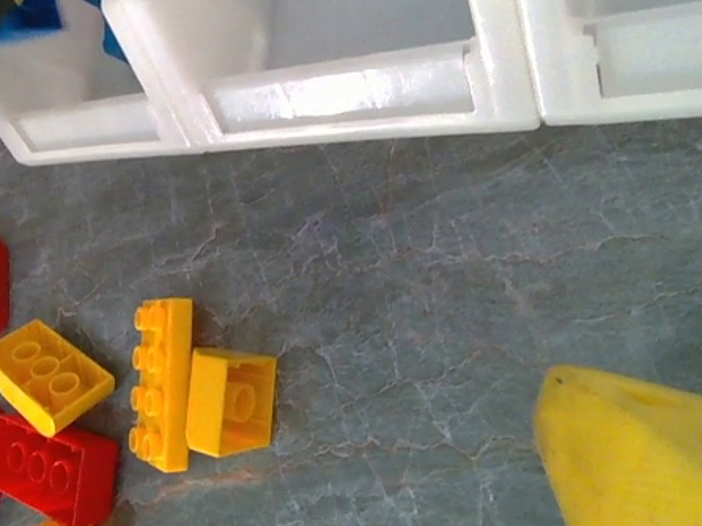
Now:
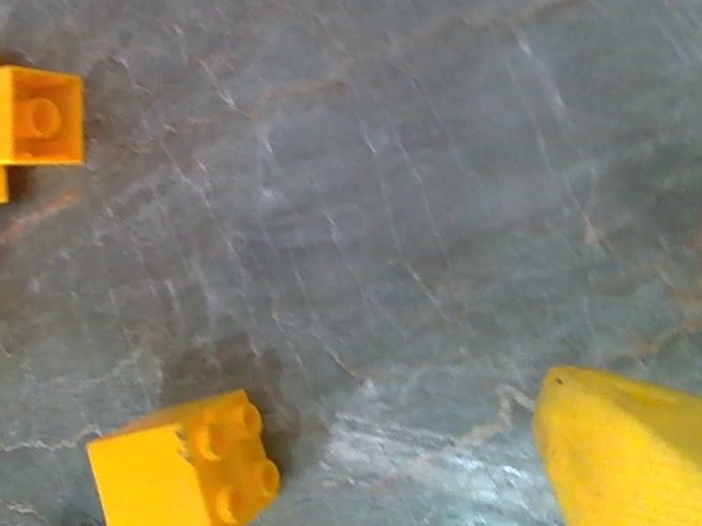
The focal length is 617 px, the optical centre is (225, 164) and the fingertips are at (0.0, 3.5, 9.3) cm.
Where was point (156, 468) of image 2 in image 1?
out of view
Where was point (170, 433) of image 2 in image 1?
out of view
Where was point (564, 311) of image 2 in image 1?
out of view
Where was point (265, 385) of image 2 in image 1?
out of view
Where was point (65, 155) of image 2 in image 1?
[256, 439]
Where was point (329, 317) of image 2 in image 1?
out of view
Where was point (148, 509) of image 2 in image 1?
out of view
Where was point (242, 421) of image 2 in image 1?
out of view
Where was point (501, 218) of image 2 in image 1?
out of view
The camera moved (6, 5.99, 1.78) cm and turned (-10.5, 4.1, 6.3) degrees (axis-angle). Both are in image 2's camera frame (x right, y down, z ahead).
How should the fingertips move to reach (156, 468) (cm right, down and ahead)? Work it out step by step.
Match in image 1: out of view, so can't triangulate
Depth by eye ≈ 16.3 cm
Right of the camera = (x - centre x) * depth / focal length = (156 - 225) * 16.3 / 617 = -1.8 cm
Down from the camera = (y - centre y) * depth / focal length = (468 - 164) * 16.3 / 617 = 8.0 cm
Offset = (right, down, depth) - fingertips = (-1.8, 8.0, 16.3) - (0.0, 3.5, 9.3) = (-1.8, 4.5, 7.0) cm
Would the fingertips close on that exact spot? no
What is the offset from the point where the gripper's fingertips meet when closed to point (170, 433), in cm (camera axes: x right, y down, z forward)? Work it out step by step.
Match in image 1: out of view, so can't triangulate
Depth by eye ≈ 16.1 cm
Right of the camera = (x - centre x) * depth / focal length = (170 - 225) * 16.1 / 617 = -1.4 cm
Down from the camera = (y - centre y) * depth / focal length = (433 - 164) * 16.1 / 617 = 7.0 cm
Offset = (right, down, depth) - fingertips = (-1.4, 7.0, 16.1) - (0.0, 3.5, 9.3) = (-1.4, 3.5, 6.8) cm
Would the fingertips close on that exact spot? no
